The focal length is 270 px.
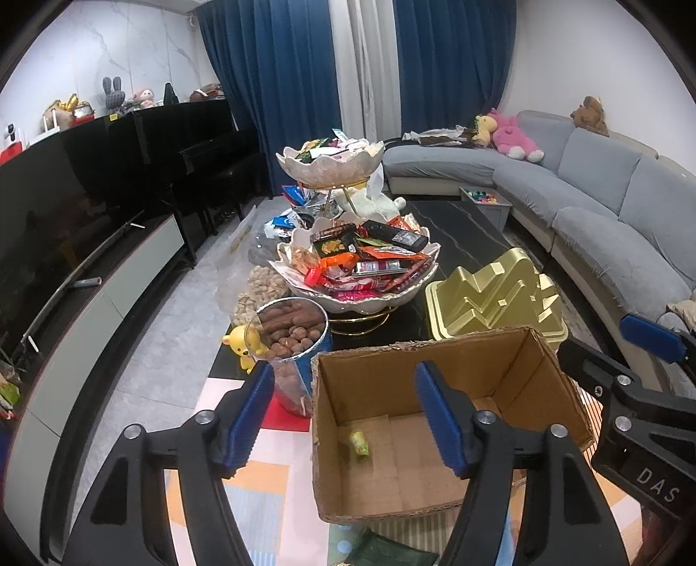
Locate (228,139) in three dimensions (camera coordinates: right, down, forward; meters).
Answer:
(-0.863, -1.151, 1.596)

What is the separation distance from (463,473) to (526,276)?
282mm

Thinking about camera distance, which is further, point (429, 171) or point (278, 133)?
point (278, 133)

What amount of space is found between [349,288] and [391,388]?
0.173 metres

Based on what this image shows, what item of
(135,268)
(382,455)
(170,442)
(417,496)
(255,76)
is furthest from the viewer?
(255,76)

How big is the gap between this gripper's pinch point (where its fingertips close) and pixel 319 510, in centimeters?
10.5

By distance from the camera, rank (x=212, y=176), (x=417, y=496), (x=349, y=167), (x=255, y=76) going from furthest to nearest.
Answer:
(x=255, y=76) → (x=212, y=176) → (x=349, y=167) → (x=417, y=496)

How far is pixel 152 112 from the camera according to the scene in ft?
3.374

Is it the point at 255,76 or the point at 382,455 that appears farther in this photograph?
the point at 255,76

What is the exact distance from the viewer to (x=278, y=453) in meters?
0.302

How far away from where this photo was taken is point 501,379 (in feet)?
0.957

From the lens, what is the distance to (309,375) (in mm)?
280

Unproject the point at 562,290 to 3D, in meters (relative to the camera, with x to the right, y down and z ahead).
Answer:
(1.096, -0.028, 1.025)

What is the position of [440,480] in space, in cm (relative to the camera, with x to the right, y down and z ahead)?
(11.4, 21.8, 24.8)

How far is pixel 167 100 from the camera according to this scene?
117.1 centimetres

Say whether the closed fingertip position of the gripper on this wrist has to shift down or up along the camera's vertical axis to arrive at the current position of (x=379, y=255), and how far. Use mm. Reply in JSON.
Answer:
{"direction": "up", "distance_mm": 94}

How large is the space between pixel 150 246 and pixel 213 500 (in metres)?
1.473

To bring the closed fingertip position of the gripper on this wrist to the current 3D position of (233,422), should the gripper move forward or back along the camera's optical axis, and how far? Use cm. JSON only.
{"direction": "back", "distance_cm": 5.7}

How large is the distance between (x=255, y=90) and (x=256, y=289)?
7.801 feet

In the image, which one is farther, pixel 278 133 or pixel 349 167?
pixel 278 133

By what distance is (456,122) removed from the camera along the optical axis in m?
1.980

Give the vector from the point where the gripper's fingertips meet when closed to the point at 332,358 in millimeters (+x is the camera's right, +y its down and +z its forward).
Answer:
(-12, 22, 108)

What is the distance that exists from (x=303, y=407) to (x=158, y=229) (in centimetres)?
136.4

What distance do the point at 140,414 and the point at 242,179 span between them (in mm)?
1694

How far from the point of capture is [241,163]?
5.671 ft

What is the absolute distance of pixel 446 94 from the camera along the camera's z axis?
1814mm

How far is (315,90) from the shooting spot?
1.808 metres
